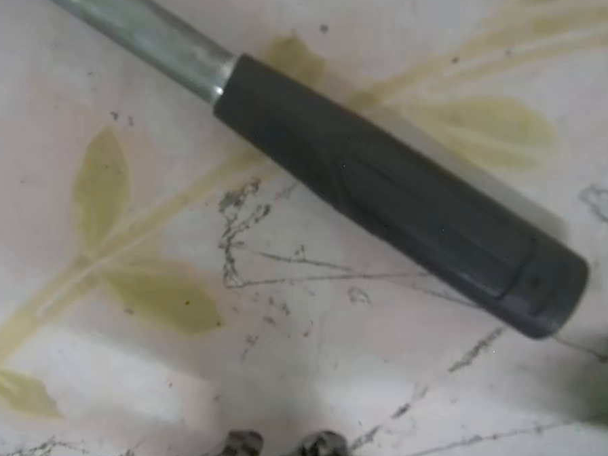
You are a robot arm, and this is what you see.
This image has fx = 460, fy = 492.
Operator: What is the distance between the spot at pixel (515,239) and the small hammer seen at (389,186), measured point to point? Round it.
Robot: A string stretched from the spot at pixel (515,239) to the small hammer seen at (389,186) would measure 1 inch.
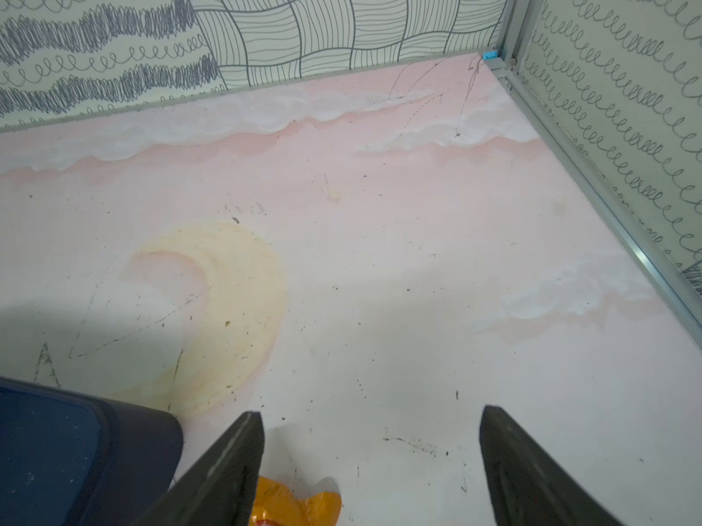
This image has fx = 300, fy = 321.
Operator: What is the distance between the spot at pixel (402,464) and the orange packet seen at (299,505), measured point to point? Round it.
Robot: A string stretched from the spot at pixel (402,464) to the orange packet seen at (299,505) would measure 2 inches.
